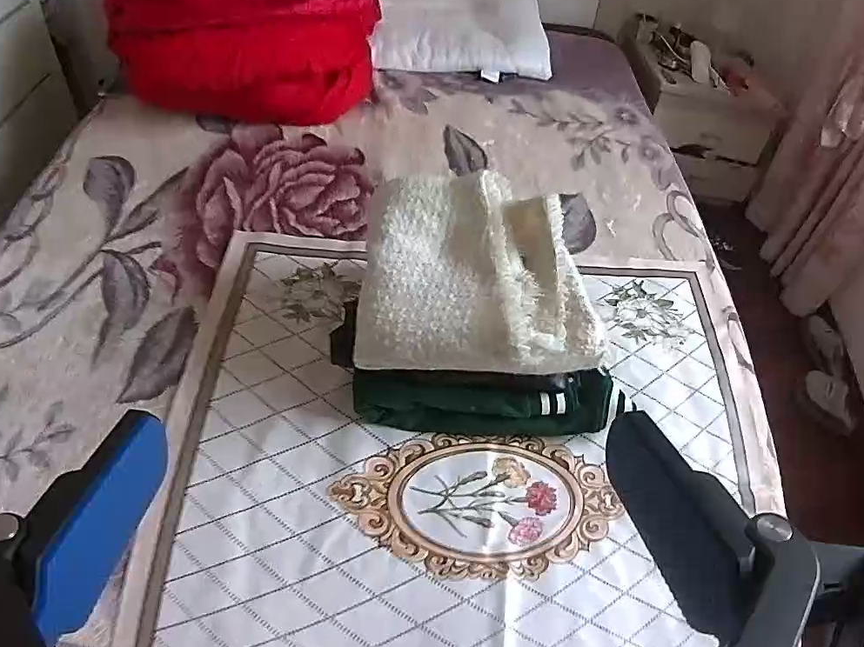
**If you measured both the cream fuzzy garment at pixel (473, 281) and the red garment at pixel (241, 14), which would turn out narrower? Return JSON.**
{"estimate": "cream fuzzy garment"}

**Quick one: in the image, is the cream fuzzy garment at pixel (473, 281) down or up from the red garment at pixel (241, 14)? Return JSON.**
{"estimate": "down"}

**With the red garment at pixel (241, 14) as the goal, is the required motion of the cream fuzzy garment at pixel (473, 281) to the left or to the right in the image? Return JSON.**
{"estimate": "left"}

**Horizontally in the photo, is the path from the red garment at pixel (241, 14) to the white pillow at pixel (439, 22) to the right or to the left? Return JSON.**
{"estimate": "right"}

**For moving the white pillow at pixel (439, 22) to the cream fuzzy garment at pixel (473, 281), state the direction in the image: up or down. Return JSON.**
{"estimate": "down"}

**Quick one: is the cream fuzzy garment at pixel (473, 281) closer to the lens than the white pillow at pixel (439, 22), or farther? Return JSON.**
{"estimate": "closer"}

